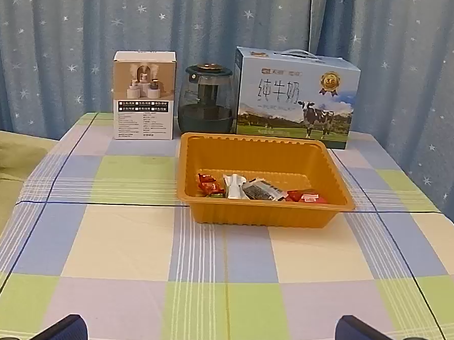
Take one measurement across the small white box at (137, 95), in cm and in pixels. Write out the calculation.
True span ≈ 13.2 cm
Edges: (113, 95), (174, 95)
Span in pixels = 174 − 113 = 61 px
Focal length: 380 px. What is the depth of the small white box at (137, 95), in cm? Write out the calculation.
Depth = focal length × true span / span in pixels = 380 × 13.2 / 61 = 82.2 cm
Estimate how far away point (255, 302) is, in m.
0.475
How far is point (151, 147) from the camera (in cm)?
80.6
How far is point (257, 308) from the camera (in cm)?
46.9
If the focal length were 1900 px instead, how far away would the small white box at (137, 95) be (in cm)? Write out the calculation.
Depth = focal length × true span / span in pixels = 1900 × 13.2 / 61 = 411.1 cm
